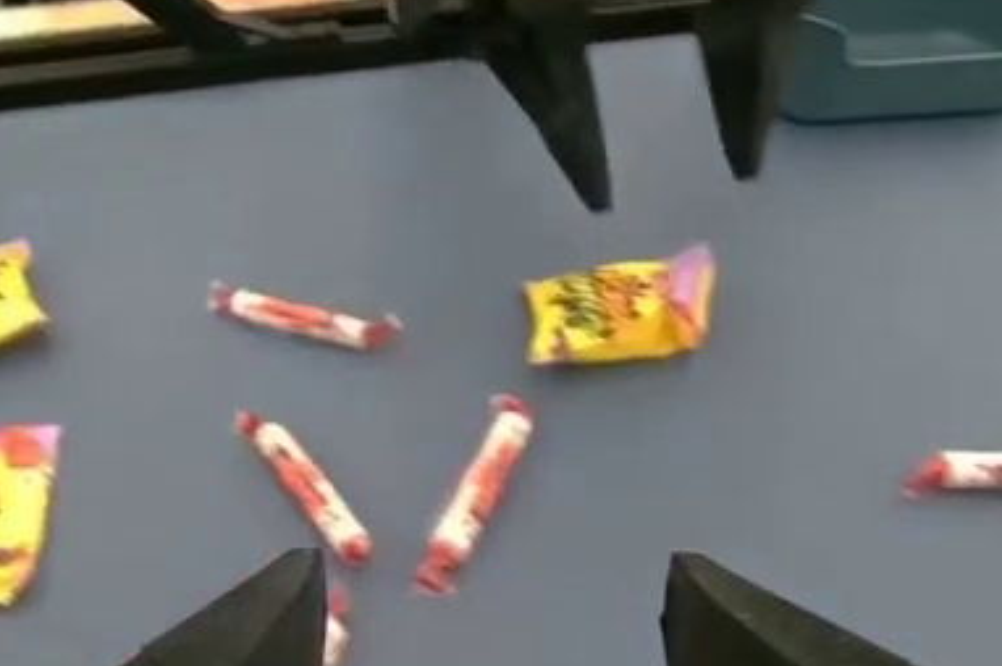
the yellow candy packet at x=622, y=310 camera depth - 33 cm
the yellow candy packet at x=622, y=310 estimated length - 7 cm
